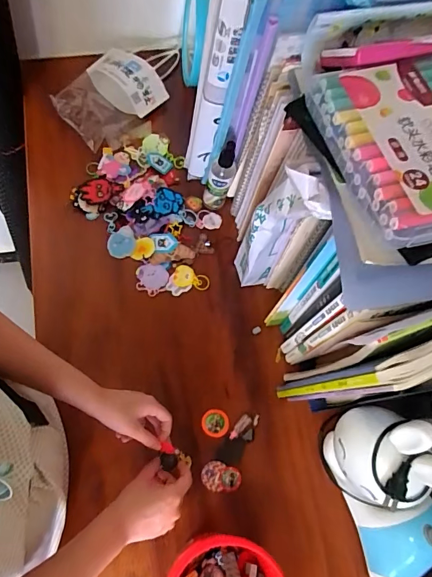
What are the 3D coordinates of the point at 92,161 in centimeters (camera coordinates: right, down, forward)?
(-22.8, -22.5, 72.7)

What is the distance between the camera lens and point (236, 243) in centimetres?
69.9

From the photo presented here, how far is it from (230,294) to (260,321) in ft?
0.212

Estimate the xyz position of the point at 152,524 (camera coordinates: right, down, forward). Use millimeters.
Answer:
(-78, 287, 449)

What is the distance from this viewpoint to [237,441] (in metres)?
0.566

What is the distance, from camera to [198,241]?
0.687 m

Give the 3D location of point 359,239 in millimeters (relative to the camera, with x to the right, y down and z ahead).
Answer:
(121, -39, 381)

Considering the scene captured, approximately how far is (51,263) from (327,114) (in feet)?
1.747

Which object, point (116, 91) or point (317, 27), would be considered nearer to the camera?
point (317, 27)

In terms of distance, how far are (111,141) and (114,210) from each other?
14.4 centimetres

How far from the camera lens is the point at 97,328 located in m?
0.631

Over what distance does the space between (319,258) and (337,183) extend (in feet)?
0.321

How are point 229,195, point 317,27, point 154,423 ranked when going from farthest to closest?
1. point 229,195
2. point 154,423
3. point 317,27

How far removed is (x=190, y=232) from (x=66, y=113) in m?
0.300

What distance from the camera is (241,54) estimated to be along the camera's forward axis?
19.22 inches

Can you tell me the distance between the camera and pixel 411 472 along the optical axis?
0.455m

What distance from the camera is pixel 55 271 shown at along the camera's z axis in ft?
2.372

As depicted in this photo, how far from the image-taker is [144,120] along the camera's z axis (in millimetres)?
747

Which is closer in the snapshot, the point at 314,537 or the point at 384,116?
the point at 384,116

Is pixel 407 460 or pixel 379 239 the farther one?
pixel 407 460

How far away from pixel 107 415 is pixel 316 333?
0.925ft

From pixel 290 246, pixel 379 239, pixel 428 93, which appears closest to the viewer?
pixel 379 239

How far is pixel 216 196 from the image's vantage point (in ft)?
2.241
